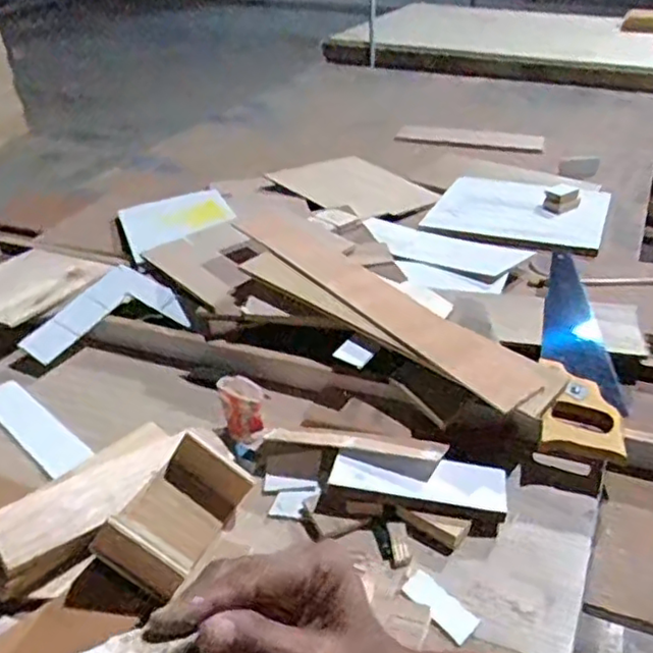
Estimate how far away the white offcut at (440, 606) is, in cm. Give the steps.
Edge pixels: (408, 577), (471, 634)
Actual size ≈ 7.9 cm
Size in the image = √((471 − 408)² + (634 − 577)²) = 85 px
Focal length ≈ 660 px
Depth = focal length × actual size / size in the image = 660 × 7.9 / 85 = 61.3 cm
